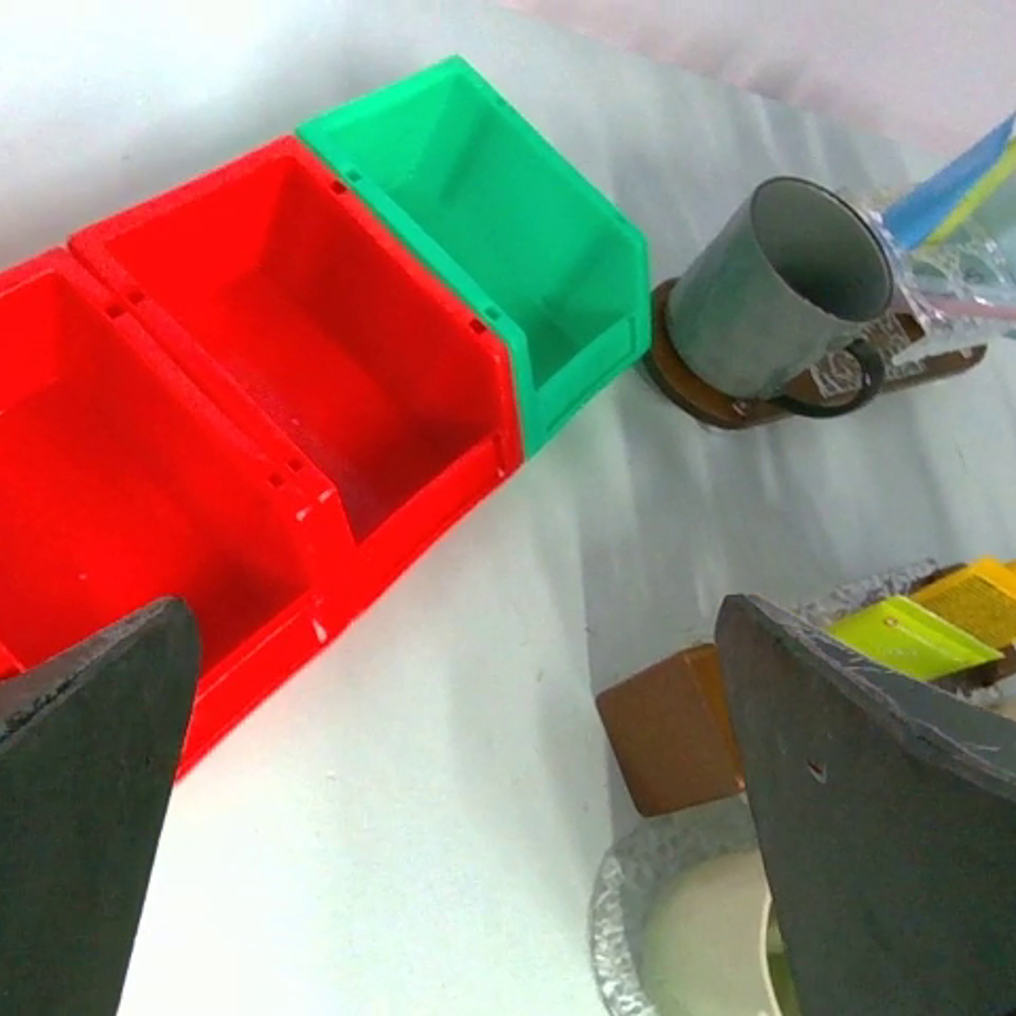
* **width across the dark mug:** 4.4 inches
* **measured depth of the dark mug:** 17.2 inches
